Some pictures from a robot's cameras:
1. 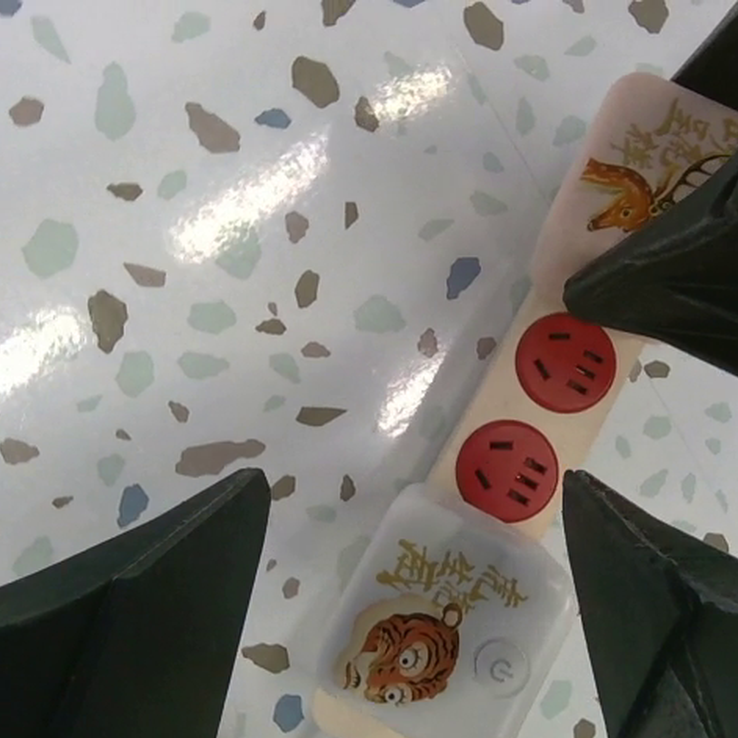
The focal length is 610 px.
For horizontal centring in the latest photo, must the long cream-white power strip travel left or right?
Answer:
left
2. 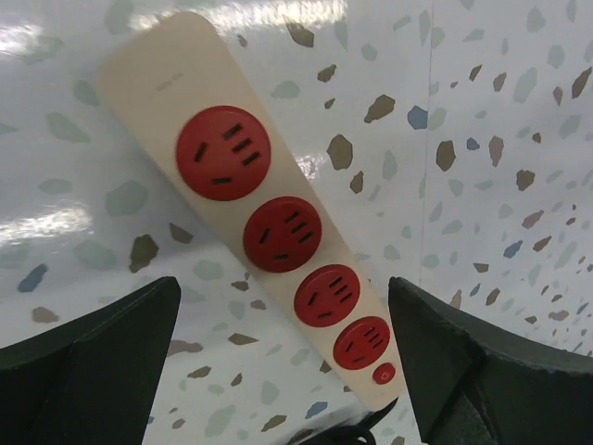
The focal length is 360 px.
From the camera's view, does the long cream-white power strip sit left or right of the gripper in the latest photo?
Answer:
left
